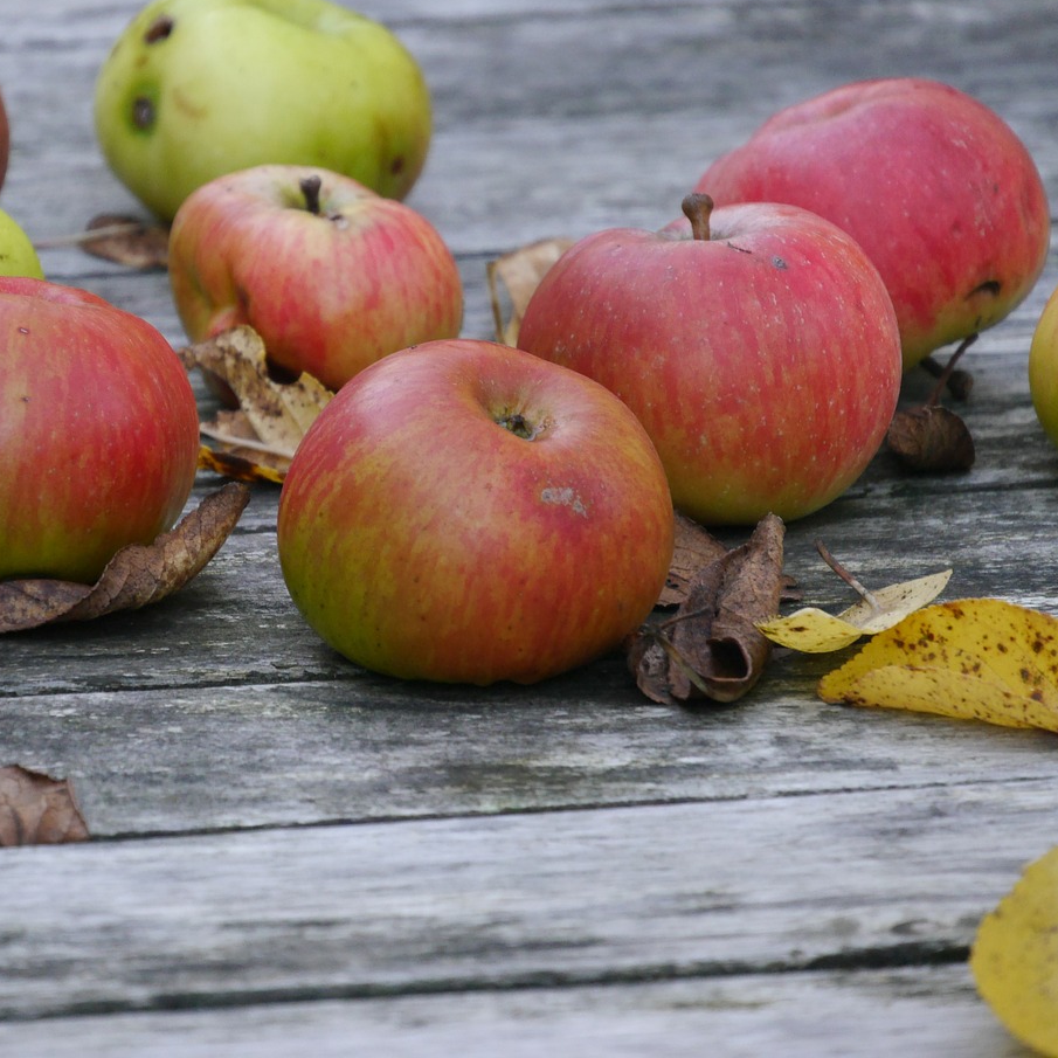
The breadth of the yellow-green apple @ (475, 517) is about 0.065 m.
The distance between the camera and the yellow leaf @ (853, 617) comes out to 0.432 m.
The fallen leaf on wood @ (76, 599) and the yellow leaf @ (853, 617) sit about 0.136 m from each other.
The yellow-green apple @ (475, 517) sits 0.403 m from the camera.
